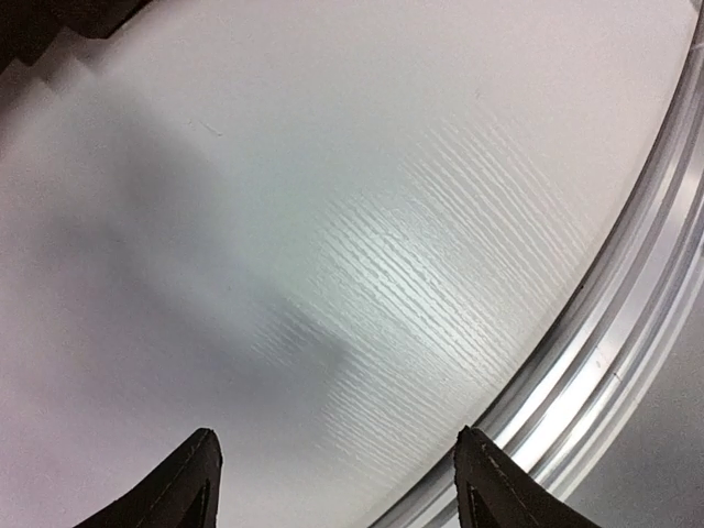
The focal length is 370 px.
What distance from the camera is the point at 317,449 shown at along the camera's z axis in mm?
157

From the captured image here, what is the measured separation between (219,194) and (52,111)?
98mm

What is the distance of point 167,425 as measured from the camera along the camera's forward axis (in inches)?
5.80

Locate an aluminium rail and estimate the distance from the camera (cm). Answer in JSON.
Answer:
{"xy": [616, 363], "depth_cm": 16.9}

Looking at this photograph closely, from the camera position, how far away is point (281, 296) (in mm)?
151

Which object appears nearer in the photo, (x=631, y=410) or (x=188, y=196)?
(x=188, y=196)

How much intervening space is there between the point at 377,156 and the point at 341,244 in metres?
0.040

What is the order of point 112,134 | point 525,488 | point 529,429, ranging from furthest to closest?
point 529,429
point 112,134
point 525,488

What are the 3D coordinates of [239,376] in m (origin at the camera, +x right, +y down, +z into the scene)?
(-0.044, 0.051, 0.151)

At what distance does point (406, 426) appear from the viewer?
0.162 metres

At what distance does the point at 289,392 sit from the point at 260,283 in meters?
0.049

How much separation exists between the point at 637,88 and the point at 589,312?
0.501ft

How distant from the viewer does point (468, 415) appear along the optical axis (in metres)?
0.167

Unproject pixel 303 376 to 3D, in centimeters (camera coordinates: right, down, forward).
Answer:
(-1.7, 5.1, 15.5)

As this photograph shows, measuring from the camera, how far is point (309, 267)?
152 millimetres

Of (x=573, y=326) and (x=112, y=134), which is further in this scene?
(x=573, y=326)

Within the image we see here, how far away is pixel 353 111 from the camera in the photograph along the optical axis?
0.151 m

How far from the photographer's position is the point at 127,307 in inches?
5.60
